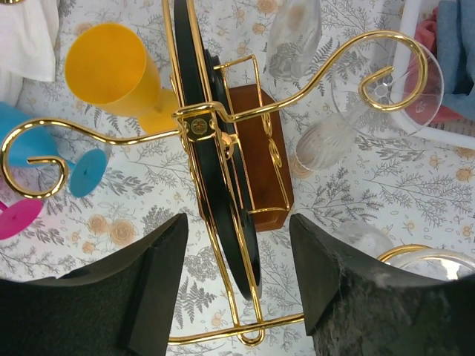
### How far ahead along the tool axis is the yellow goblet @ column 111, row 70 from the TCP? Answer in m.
0.217 meters

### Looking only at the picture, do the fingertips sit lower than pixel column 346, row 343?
no

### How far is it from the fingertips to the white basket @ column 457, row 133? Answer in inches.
13.3 inches

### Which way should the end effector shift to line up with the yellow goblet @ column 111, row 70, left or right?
left

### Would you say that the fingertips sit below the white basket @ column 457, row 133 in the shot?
yes

